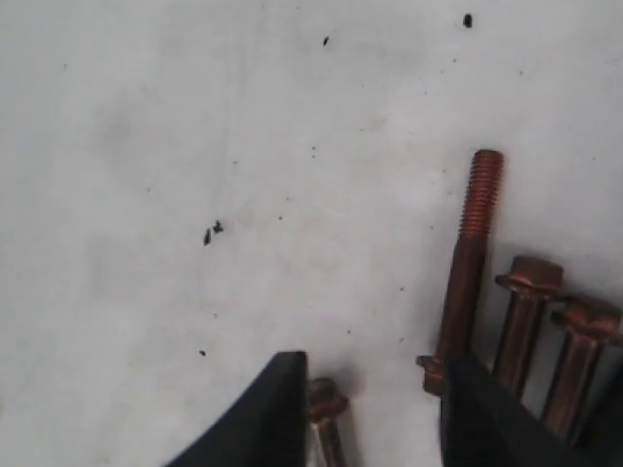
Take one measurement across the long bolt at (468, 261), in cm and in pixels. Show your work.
Physical size ≈ 7.5 cm
Edges: (432, 394), (499, 152)
Size in the image = sqrt((499 - 432)^2 + (394 - 152)^2) = 251 px
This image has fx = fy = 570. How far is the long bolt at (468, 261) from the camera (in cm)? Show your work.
Depth = focal length * physical size / size in the image = 570 * 7.5 / 251 = 17.0 cm
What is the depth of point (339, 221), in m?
0.191
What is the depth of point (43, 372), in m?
0.224
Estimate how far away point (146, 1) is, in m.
0.210
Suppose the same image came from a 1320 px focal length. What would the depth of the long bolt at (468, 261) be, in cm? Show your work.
Depth = focal length * physical size / size in the image = 1320 * 7.5 / 251 = 39.4 cm
